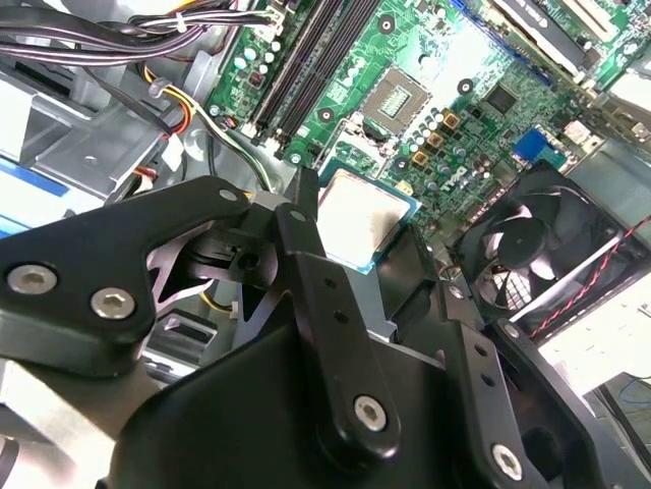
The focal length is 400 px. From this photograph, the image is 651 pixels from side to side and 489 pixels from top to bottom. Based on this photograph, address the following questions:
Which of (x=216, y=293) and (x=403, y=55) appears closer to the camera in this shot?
(x=403, y=55)

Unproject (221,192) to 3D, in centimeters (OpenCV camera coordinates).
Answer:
(-2.7, -1.3, 10.7)

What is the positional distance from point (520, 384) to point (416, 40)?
0.820 ft

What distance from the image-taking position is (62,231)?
72mm

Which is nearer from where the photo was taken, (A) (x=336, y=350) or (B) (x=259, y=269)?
(A) (x=336, y=350)

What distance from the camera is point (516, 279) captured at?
10.22 inches

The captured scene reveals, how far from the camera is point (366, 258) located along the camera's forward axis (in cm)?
15.7

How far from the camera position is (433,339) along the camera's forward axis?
105mm

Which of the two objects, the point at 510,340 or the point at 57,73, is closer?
the point at 510,340

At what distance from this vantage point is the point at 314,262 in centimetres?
9.3

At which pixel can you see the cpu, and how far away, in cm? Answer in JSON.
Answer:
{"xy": [368, 215], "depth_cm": 14.7}

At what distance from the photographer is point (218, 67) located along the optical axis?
297 millimetres

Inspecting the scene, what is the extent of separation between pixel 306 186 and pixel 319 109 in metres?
0.194

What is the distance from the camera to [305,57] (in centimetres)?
28.1

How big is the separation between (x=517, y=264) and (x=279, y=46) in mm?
213

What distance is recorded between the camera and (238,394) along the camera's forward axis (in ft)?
0.209

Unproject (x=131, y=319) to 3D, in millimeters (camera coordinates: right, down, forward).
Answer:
(-31, 12, 64)
